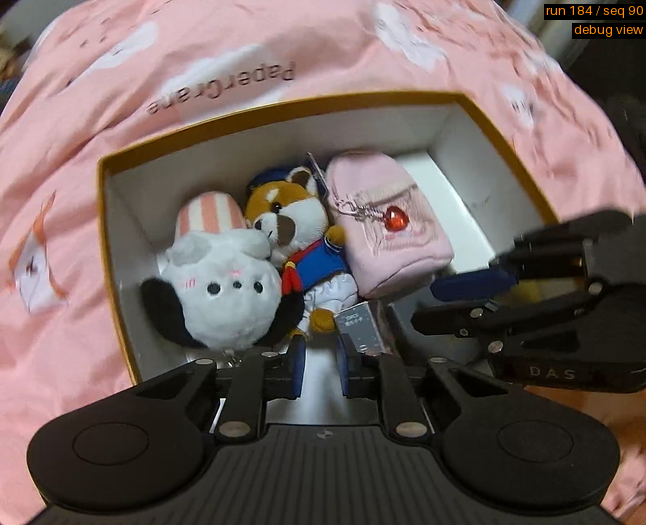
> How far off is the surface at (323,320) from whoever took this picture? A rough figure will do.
19 cm
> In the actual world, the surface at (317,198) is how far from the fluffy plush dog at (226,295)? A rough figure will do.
9 cm
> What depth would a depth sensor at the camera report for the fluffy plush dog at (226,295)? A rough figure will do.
17 cm
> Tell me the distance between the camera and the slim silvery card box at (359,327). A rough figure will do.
18 cm
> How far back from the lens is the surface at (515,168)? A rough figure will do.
21 cm
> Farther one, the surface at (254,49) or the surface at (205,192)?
The surface at (254,49)
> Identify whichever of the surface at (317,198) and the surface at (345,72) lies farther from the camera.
The surface at (345,72)
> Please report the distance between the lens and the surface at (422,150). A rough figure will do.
29 cm
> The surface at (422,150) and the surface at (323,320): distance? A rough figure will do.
22 cm
